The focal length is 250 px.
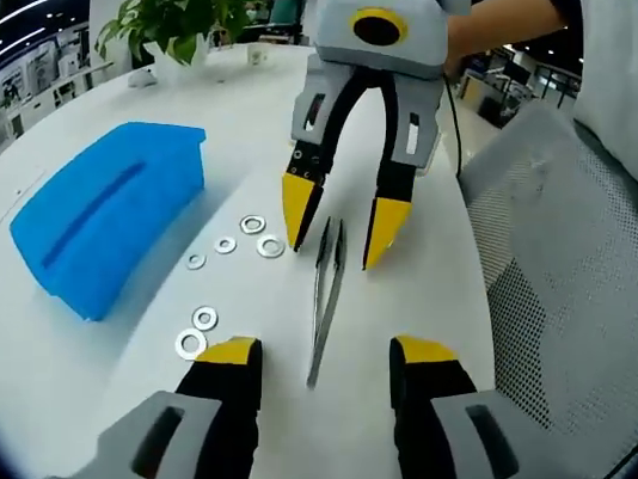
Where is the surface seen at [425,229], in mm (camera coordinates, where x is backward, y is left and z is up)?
(-206, -93, 8)

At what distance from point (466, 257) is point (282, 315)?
0.156m

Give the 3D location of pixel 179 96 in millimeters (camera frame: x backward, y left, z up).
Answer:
(-392, 284, 285)

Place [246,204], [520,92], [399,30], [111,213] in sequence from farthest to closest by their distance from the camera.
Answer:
[520,92] > [246,204] > [111,213] > [399,30]

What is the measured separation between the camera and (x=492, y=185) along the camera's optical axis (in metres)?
0.244

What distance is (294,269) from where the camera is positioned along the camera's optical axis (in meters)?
0.163

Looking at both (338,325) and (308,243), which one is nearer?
(338,325)

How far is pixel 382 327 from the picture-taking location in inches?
5.57

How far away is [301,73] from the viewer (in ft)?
1.895

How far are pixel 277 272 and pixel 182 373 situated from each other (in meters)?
0.087

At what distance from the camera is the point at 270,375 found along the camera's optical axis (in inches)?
4.54

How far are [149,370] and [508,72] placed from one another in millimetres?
5250

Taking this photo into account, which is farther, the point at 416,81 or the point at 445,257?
the point at 445,257

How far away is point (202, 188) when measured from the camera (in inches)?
8.10

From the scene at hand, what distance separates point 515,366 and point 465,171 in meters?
0.245

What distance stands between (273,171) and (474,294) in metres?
0.210

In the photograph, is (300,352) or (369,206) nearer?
(300,352)

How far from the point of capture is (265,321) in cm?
13.6

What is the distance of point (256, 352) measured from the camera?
0.339ft

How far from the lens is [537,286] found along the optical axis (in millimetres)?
158

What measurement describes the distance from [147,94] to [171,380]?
595mm

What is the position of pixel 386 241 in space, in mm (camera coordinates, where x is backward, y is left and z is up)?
(-147, -40, -2)

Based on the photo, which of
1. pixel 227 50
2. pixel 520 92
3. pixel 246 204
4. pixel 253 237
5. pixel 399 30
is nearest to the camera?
pixel 399 30
